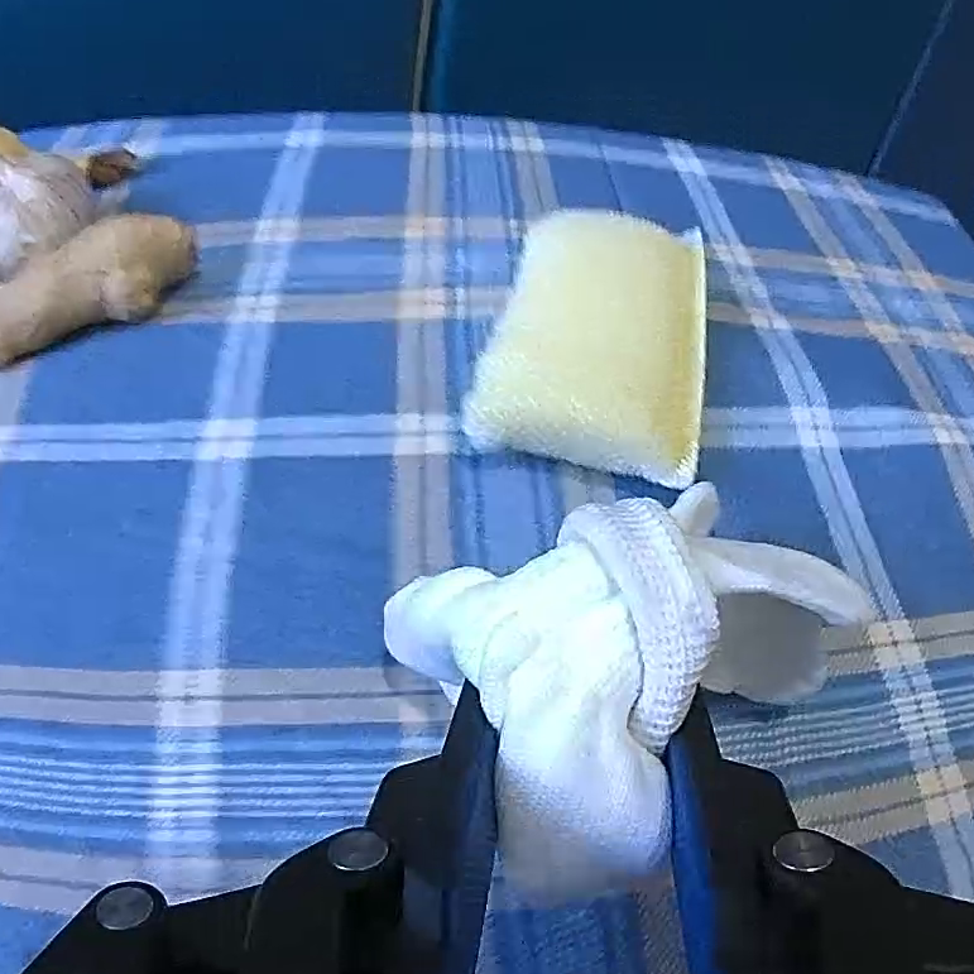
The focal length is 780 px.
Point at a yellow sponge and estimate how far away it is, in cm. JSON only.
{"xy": [589, 369], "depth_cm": 17.9}
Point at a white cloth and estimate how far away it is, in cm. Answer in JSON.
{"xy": [589, 648], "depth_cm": 10.2}
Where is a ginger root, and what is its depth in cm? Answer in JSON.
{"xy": [118, 265], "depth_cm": 17.5}
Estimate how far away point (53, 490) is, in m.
0.151
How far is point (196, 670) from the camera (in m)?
0.135
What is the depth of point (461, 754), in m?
0.095
